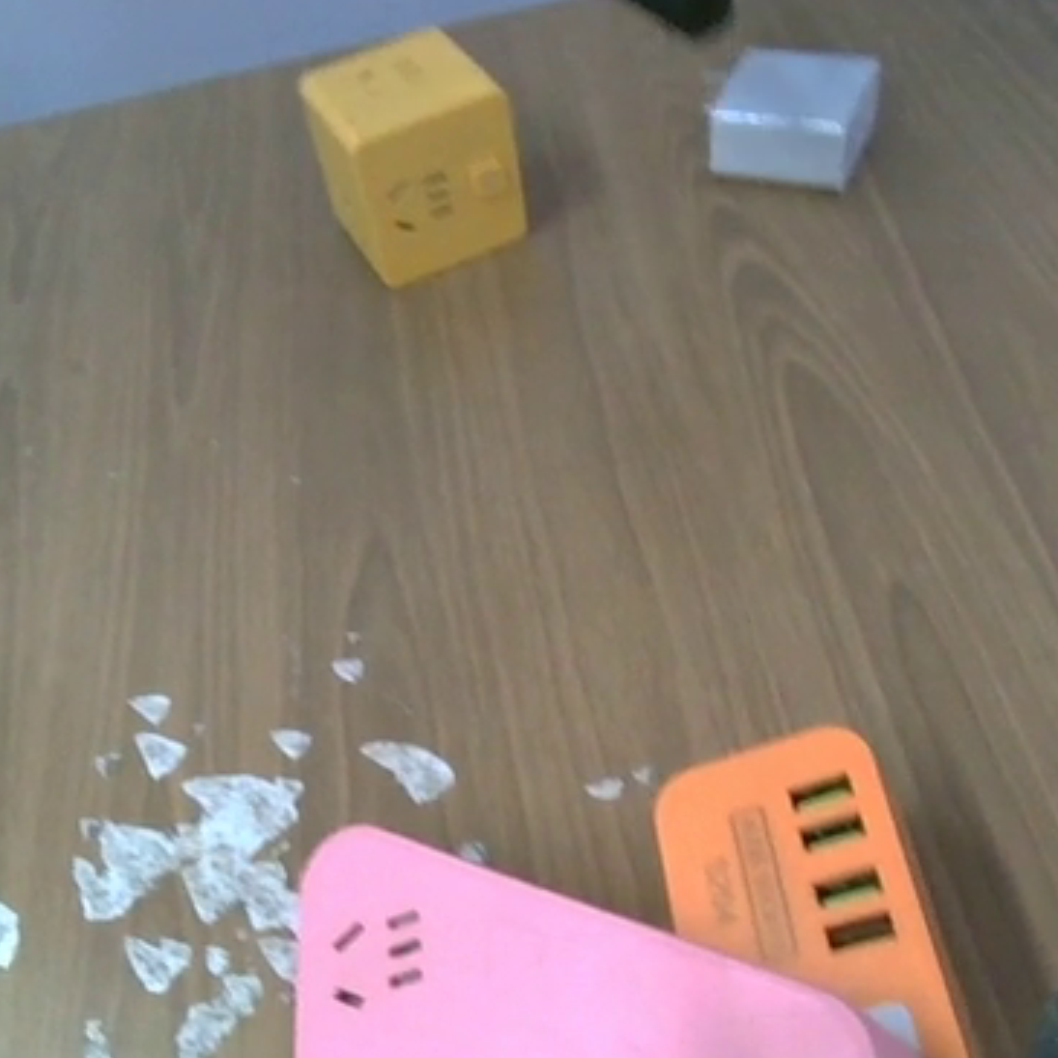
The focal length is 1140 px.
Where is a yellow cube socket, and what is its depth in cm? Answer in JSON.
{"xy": [410, 123], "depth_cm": 38.1}
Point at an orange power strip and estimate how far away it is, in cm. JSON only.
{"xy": [789, 871], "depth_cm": 23.0}
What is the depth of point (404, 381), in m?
0.40
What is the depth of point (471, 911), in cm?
22.7
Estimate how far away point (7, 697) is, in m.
0.34
